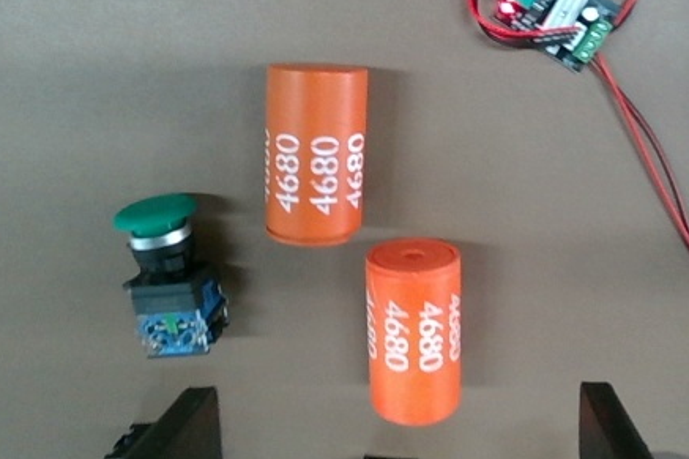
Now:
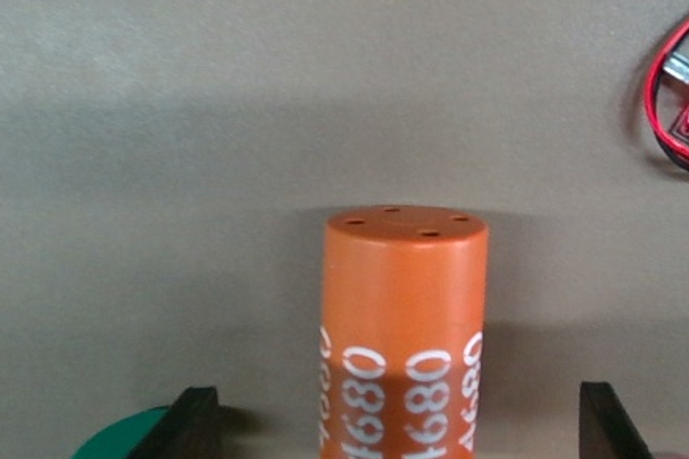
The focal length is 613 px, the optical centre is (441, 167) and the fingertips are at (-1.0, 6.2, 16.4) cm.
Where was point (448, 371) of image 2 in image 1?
[337, 151]
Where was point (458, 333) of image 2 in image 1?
[344, 129]
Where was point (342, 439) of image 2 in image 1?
[276, 191]
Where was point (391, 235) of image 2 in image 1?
[306, 69]
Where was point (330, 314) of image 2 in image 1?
[269, 118]
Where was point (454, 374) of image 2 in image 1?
[342, 154]
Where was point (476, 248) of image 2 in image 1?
[358, 79]
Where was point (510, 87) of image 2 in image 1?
out of view
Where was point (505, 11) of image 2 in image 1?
out of view
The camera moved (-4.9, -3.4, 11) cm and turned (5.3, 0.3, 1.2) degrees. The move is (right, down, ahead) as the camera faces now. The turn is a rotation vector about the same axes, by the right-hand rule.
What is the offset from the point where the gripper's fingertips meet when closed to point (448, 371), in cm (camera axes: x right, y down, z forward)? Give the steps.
In image 1: (337, 151)
Lens distortion: small
With the camera's turn undone = (337, 151) rotated by (-5.3, -0.3, -1.2) degrees = (334, 210)
Shift in y = 210 - 371 = -161 px
Pixels from centre = 210 - 167 = 43 px
Depth = (focal length * move down - pixels from centre * move ahead) / shift = (613 * (-3.4) - 43 * 11) / (-161) = (-2084.2 - 473) / (-161) = -2557.2 / (-161) = 15.9 cm
Right of the camera = (x - centre x) * depth / focal length = (448 - 441) * 15.9 / 613 = 0.2 cm
Down from the camera = (y - centre y) * depth / focal length = (371 - 167) * 15.9 / 613 = 5.3 cm
From the fingertips = (right, down, depth) - fingertips = (0.2, 5.3, 15.9) - (-1.0, 6.2, 16.4) = (1.2, -0.9, -0.5) cm
Between the fingers? yes
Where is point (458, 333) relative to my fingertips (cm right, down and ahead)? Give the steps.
In image 1: (344, 129)
Lens distortion: small
With the camera's turn undone = (344, 129) rotated by (-5.3, -0.3, -1.2) degrees = (341, 188)
Shift in y = 188 - 333 = -145 px
Pixels from centre = 188 - 167 = 21 px
Depth = (focal length * move down - pixels from centre * move ahead) / shift = (613 * (-3.4) - 21 * 11) / (-145) = (-2084.2 - 231) / (-145) = -2315.2 / (-145) = 16.0 cm
Right of the camera = (x - centre x) * depth / focal length = (458 - 441) * 16.0 / 613 = 0.4 cm
Down from the camera = (y - centre y) * depth / focal length = (333 - 167) * 16.0 / 613 = 4.3 cm
From the fingertips = (right, down, depth) - fingertips = (0.4, 4.3, 16.0) - (-1.0, 6.2, 16.4) = (1.4, -1.9, -0.4) cm
Between the fingers? no
